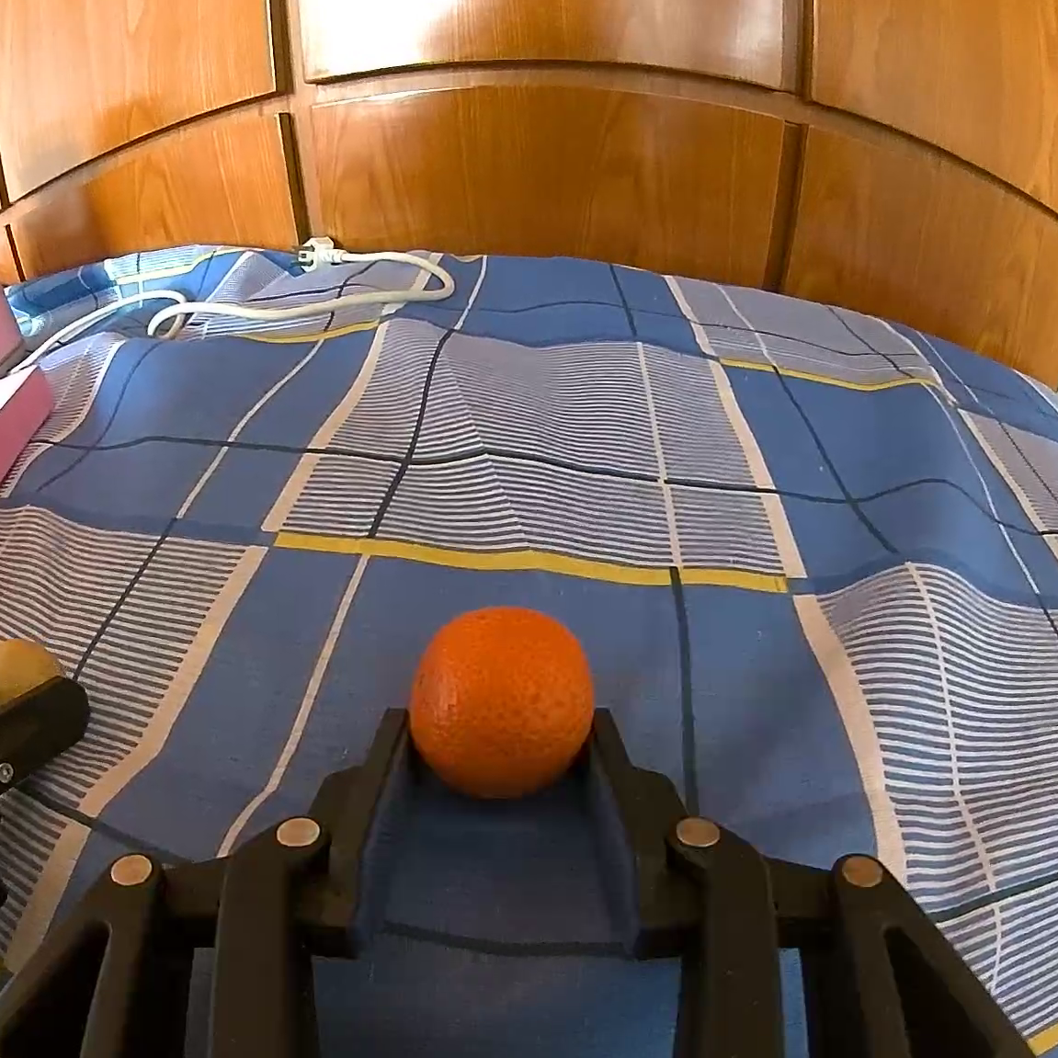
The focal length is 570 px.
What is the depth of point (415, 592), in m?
0.155
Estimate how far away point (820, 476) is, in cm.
19.2
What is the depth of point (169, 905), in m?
0.062
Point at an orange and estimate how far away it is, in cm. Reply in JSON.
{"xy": [505, 686], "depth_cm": 9.8}
